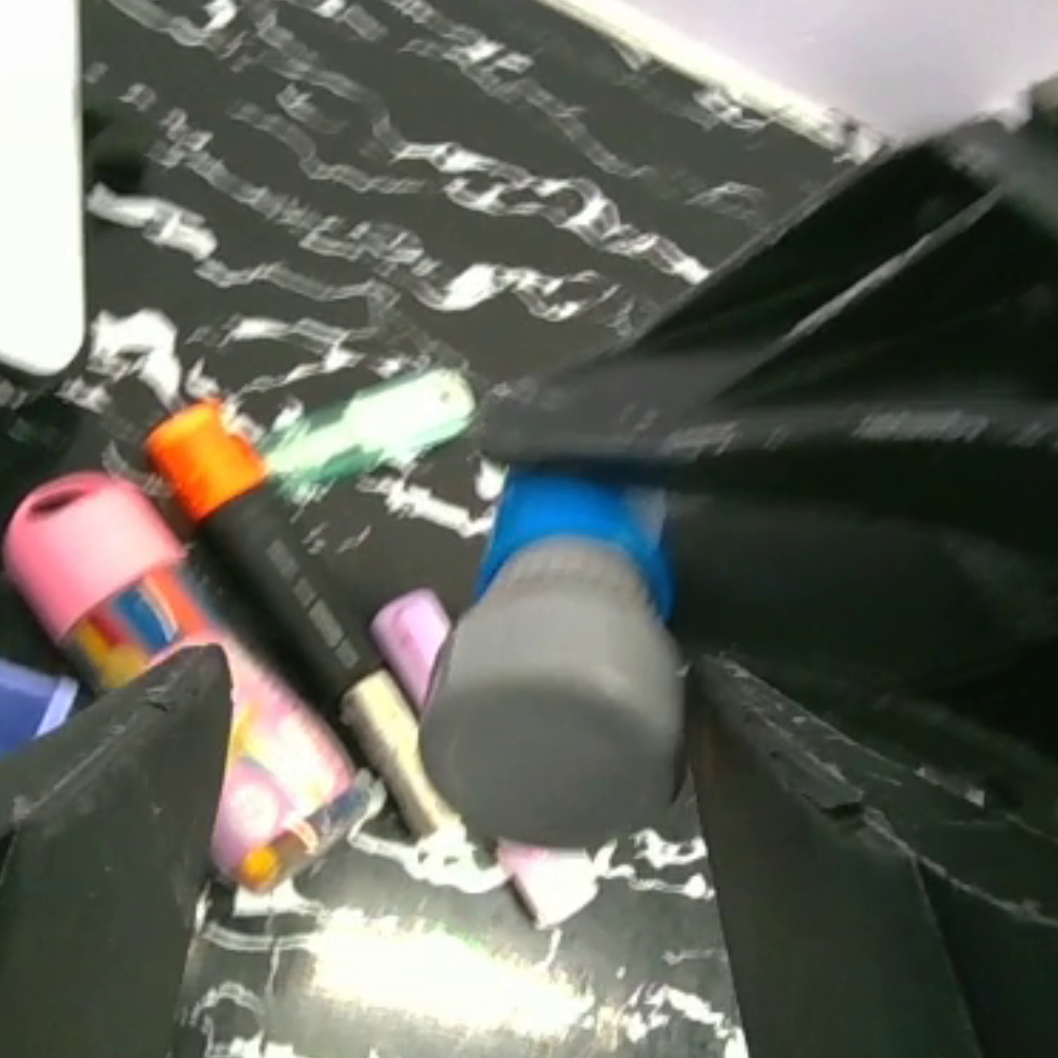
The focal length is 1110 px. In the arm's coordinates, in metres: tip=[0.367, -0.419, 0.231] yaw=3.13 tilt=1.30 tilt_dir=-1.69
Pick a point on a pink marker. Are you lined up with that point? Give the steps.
Pink marker: at (556, 883)
Where the gripper would land, going straight down: (459, 683)
Offset right in the picture: about 0.116 m
Offset up in the picture: about 0.000 m
Picture right, in the arm's axes = (cos(yaw), sin(yaw)) = (cos(3.13), sin(3.13)) = (-1.000, 0.012)
Picture up, in the arm's axes = (-sin(yaw), cos(yaw)) = (-0.012, -1.000)
Move = offset right * picture right + offset up * picture up = 0.116 * (-1.000, 0.012) + 0.000 * (-0.012, -1.000) = (-0.116, 0.001) m
Goal = tip + move = (0.367, -0.419) + (-0.116, 0.001) = (0.251, -0.418) m
Distance to move = sqrt((-0.116)^2 + 0.001^2) = 0.116 m
Lined up (within 0.02 m)? 0.116 >= 0.02, so no
